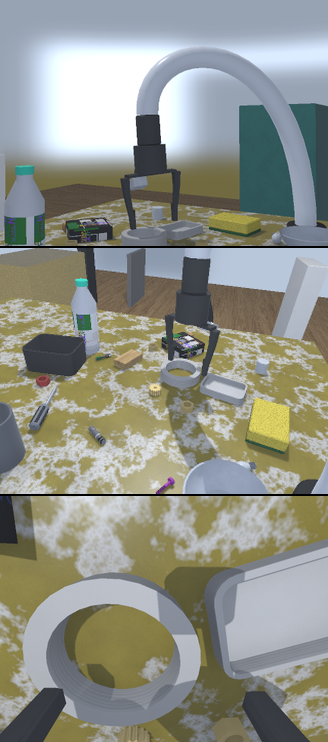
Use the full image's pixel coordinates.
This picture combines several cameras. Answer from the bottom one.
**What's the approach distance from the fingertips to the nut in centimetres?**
3.3 cm.

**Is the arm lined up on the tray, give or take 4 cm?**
No.

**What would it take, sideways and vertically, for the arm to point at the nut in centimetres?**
Right: 6.2 cm / down: 6.7 cm.

